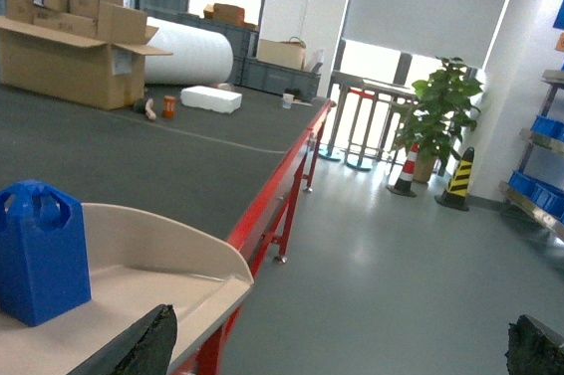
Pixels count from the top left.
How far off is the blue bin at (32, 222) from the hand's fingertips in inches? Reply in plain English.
9.7 inches.
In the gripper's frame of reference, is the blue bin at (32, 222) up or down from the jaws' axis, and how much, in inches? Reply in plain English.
Move 2.5 inches down.
